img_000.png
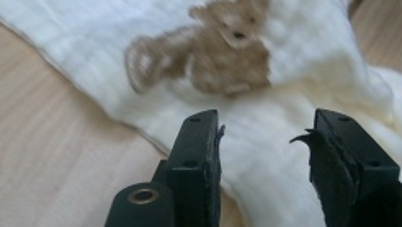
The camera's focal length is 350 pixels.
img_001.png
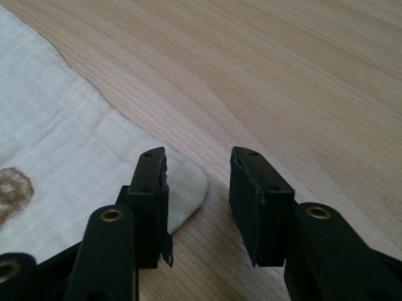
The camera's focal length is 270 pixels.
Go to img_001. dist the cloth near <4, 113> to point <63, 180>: 0.052 m
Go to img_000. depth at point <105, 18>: 0.196 m
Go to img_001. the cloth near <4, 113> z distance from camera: 0.128 m
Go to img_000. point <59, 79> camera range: 0.172 m
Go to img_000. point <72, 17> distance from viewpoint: 0.194 m
